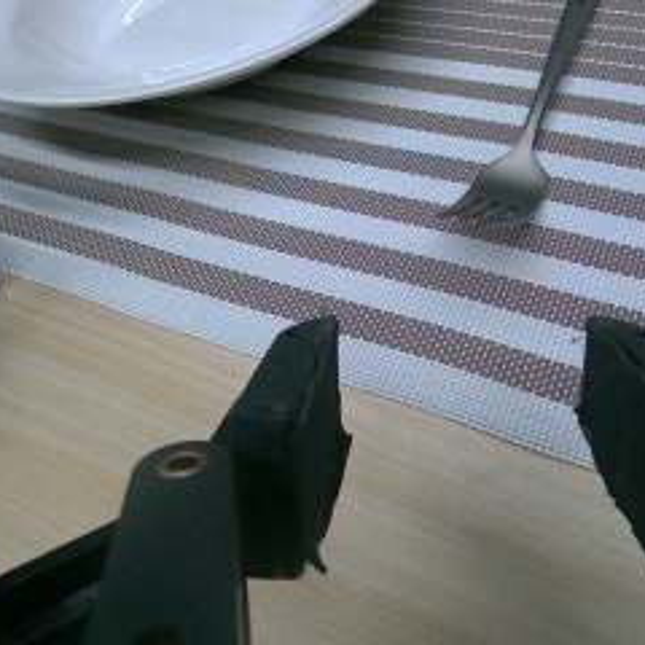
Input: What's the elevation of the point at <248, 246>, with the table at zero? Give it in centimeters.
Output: 0.0 cm
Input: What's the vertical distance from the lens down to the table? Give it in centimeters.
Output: 13.7 cm
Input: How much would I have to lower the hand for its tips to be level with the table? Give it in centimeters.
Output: 4.1 cm
